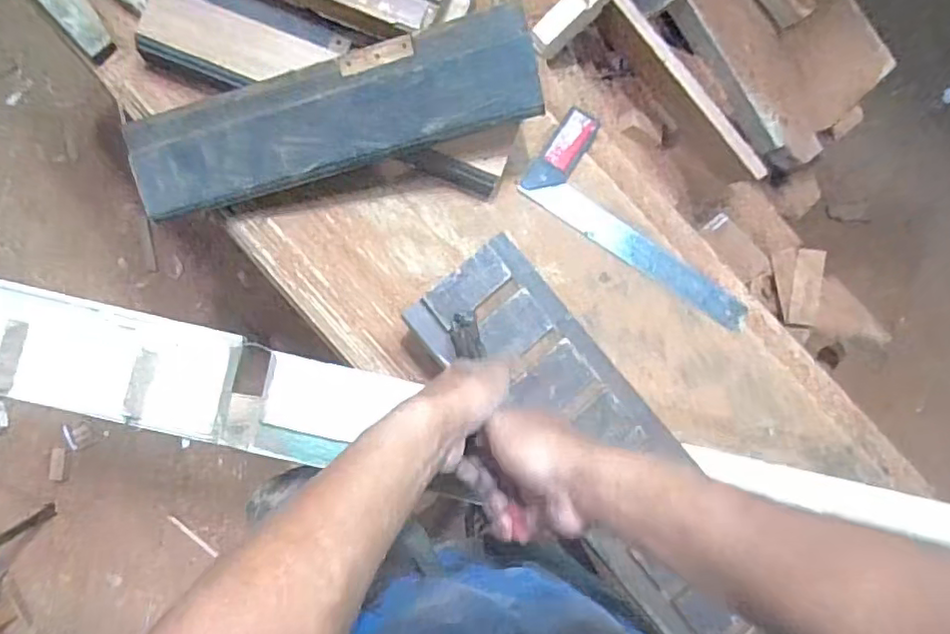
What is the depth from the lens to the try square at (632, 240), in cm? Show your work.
Edges: (532, 160), (745, 320)
Physical size across the view ≈ 31.6 cm
Size in pixels = √((745 - 532)² + (320 - 160)²) = 266 px
Focal length ≈ 620 px
Distance = focal length · physical size / size in pixels = 620 · 31.6 / 266 = 73.7 cm
